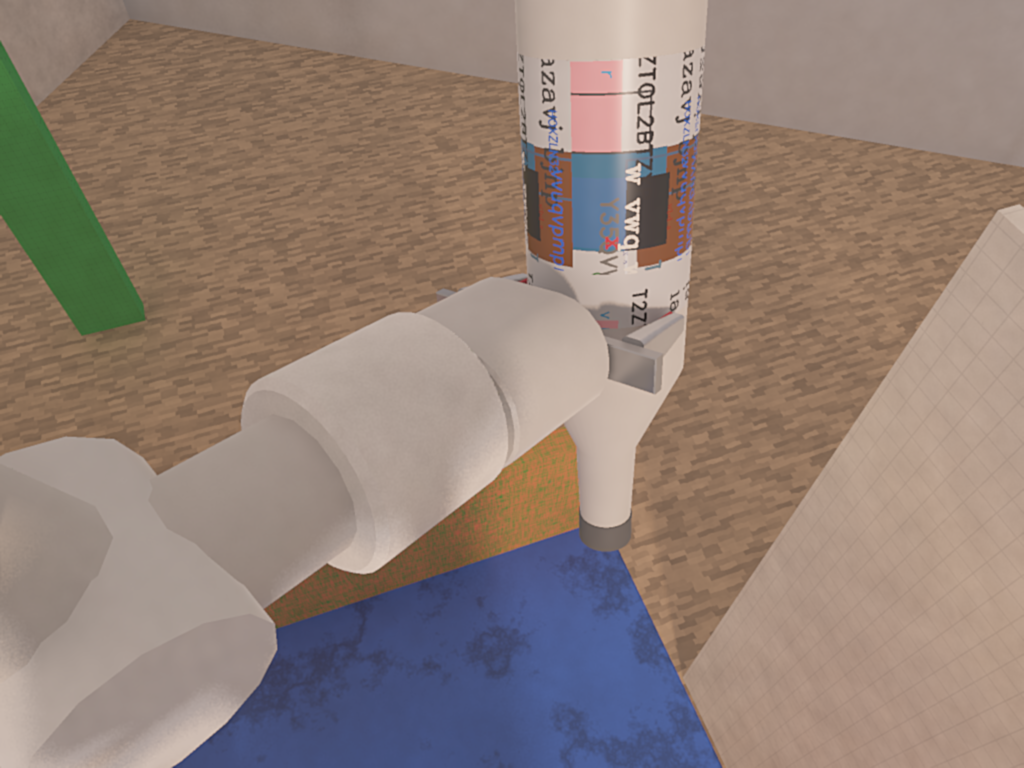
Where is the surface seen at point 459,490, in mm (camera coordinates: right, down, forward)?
(-18, 36, 263)

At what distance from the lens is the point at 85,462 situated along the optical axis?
20.7 cm

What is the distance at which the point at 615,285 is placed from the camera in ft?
1.081

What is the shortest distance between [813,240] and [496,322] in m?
2.237

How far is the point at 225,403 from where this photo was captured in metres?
1.918

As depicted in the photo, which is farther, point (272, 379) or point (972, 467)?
point (972, 467)

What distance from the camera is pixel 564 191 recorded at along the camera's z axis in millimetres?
316

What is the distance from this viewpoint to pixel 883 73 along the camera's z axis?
94.59 inches

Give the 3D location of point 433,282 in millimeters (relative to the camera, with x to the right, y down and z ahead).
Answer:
(-220, -285, 2174)

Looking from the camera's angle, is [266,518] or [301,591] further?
[301,591]

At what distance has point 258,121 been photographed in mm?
2599

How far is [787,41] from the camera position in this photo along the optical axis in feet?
7.878

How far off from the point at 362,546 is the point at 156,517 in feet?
0.213

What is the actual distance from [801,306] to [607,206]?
1.988 m

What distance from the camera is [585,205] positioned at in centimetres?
31.4

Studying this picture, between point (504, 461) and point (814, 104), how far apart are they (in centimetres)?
264.0

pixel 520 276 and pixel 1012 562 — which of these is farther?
pixel 1012 562
